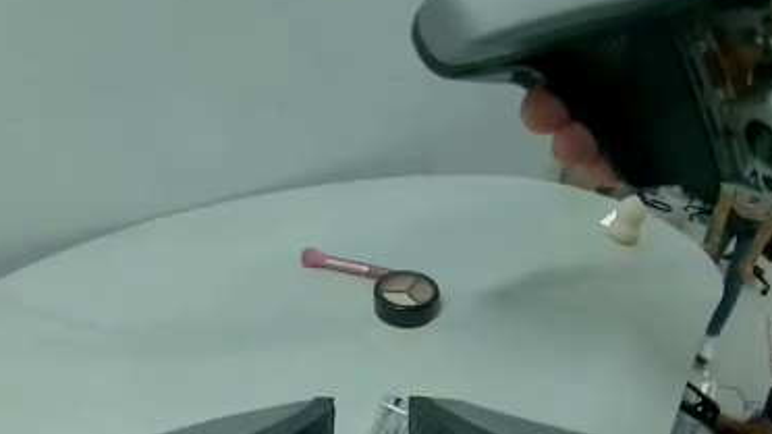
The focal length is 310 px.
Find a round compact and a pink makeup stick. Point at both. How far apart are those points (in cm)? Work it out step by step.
Round compact: pixel (409, 302), depth ≈ 21.2 cm
Pink makeup stick: pixel (312, 256), depth ≈ 28.7 cm
Difference across the image ≈ 8.9 cm
Depth difference = 28.7 - 21.2 = 7.5 cm
Total distance = √(difference across the image² + depth difference²) = √(8.9² + 7.5²) = 11.6 cm
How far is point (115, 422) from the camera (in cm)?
13.8
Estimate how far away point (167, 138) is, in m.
0.35
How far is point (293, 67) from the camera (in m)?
0.41
